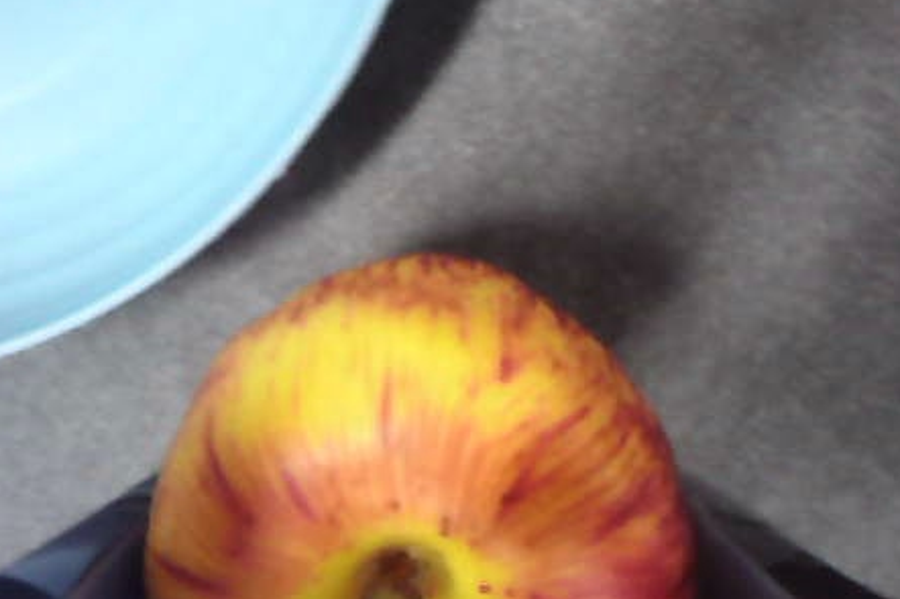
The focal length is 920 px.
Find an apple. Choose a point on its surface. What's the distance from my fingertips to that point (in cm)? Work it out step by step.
Where the fingertips would meet: pixel (420, 492), depth ≈ 13.4 cm
Apple: pixel (420, 522), depth ≈ 9.1 cm
Ahead = object depth - fingertip depth = 9.1 - 13.4 = -4.3 cm
Right of the fingertips ≈ 0.0 cm
Down from the fingertips ≈ -0.5 cm
Straight-line distance = sqrt(ahead^2 + right^2 + down^2) = sqrt((-4.3)^2 + 0.0^2 + (-0.5)^2) = 4.3 cm
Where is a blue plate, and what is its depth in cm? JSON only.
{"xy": [53, 47], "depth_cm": 15.9}
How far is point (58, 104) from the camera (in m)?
0.160
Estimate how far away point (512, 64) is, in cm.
15.6
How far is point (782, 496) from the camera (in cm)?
16.1
